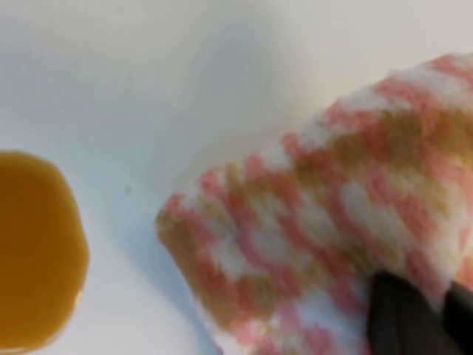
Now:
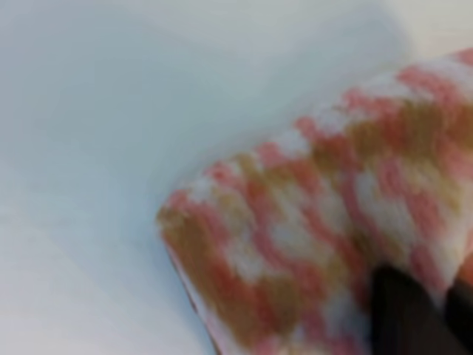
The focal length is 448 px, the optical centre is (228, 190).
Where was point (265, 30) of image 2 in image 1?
out of view
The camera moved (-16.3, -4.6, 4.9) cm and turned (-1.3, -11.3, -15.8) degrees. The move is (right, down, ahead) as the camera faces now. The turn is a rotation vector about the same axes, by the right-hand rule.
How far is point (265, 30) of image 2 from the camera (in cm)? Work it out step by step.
Same point in image 1: out of view, so can't triangulate
Depth by eye ≈ 11.4 cm
